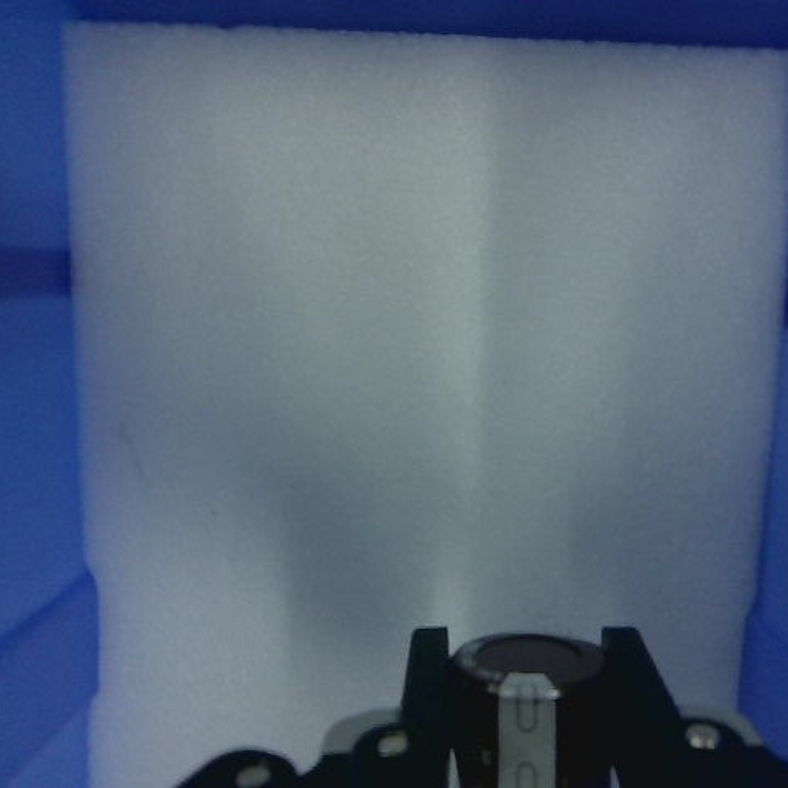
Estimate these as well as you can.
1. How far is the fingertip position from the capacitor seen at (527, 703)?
Approx. 0.037 metres.
